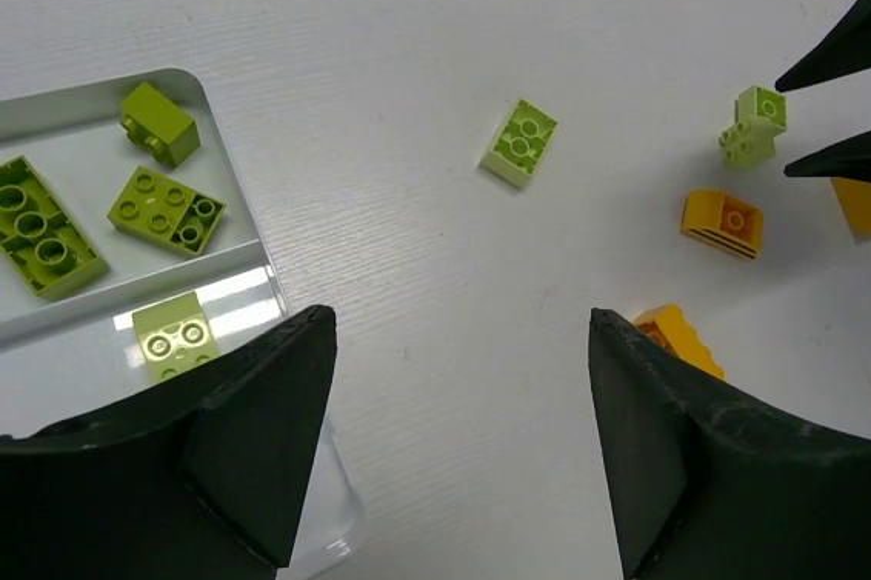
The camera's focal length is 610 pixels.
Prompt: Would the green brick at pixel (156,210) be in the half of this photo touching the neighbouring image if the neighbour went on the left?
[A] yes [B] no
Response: A

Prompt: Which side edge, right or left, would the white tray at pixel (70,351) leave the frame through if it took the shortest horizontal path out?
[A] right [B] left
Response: B

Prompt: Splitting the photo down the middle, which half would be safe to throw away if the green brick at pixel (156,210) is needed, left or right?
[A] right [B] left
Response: A

